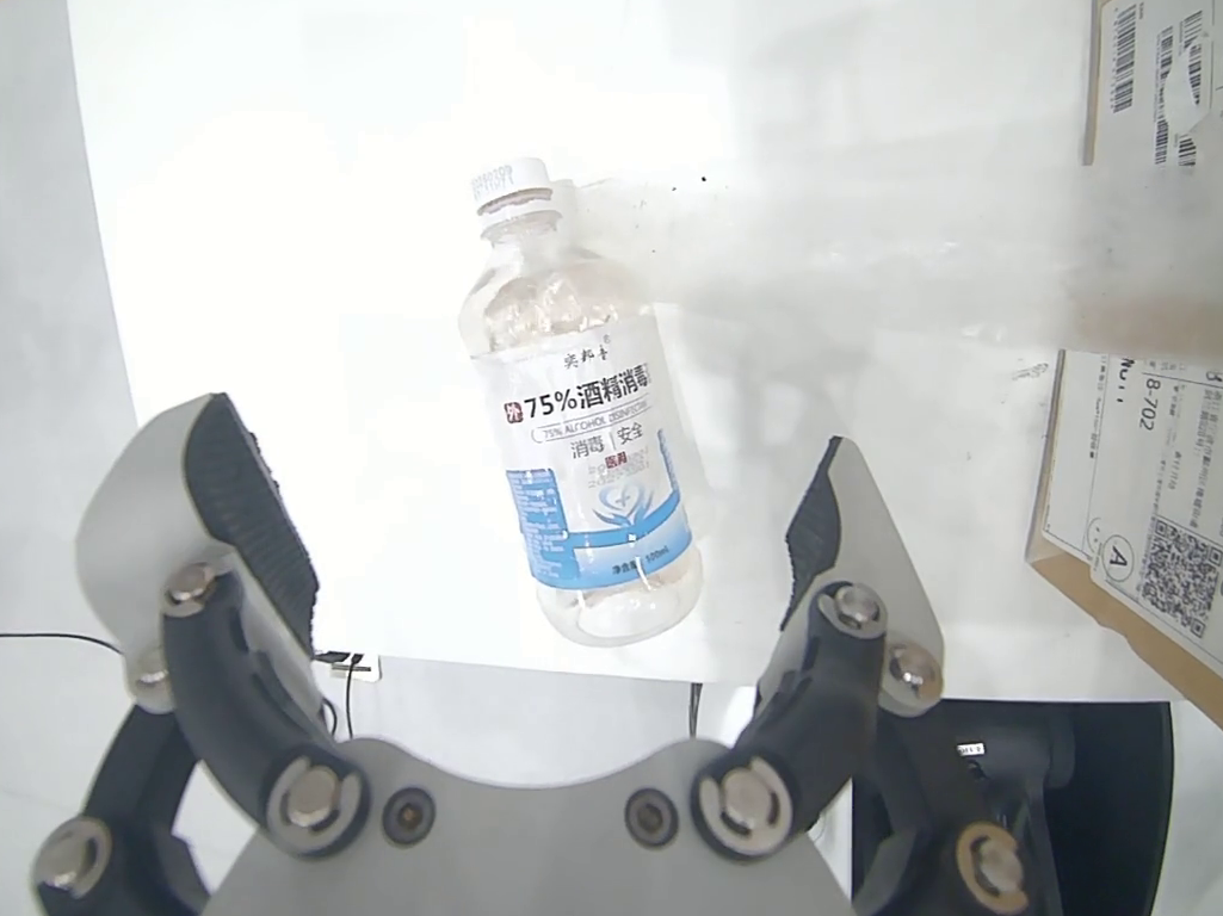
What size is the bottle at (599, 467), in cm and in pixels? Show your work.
Real size ≈ 17.3 cm
Edge pixels: (511, 162), (648, 635)
Apparent size = √((648 − 511)² + (635 − 162)²) = 492 px
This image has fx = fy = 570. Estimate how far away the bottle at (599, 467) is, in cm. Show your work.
Depth = focal length × real size ÷ apparent size = 570 × 17.3 ÷ 492 = 20.0 cm
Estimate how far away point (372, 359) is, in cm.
27.1
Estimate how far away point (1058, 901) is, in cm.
54.7
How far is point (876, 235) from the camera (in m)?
0.22
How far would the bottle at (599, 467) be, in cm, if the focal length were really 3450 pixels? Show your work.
Depth = focal length × real size ÷ apparent size = 3450 × 17.3 ÷ 492 = 121.3 cm
